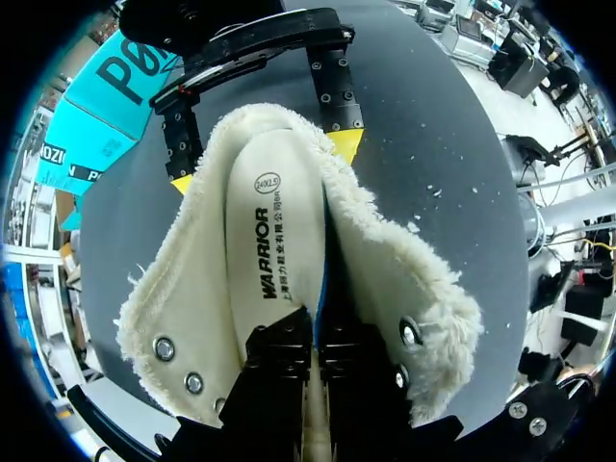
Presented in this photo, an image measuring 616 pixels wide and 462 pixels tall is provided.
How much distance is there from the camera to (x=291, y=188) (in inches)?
3.77

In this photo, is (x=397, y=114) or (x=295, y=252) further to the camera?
(x=397, y=114)

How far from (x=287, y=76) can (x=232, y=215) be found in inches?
5.89

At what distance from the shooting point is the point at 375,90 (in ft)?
0.46

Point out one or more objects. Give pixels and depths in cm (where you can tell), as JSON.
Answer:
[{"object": "fleece-lined shoe", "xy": [395, 279]}, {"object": "insole", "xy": [280, 232], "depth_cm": 9.8}]

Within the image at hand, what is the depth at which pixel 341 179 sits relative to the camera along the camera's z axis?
0.276ft

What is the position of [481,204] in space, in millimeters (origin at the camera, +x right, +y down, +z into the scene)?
(137, -26, 123)

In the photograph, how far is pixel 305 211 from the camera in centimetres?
9.6

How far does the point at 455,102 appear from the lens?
0.434ft

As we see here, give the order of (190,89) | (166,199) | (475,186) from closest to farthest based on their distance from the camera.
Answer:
(190,89)
(475,186)
(166,199)

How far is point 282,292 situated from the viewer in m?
0.10

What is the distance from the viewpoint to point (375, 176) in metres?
0.13

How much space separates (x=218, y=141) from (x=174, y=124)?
0.133ft

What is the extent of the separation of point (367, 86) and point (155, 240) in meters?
0.24

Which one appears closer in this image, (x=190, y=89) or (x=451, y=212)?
(x=190, y=89)

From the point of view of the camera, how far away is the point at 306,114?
141 millimetres

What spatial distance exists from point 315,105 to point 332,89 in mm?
59

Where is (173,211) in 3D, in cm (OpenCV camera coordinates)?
(-12.1, -2.2, 14.5)
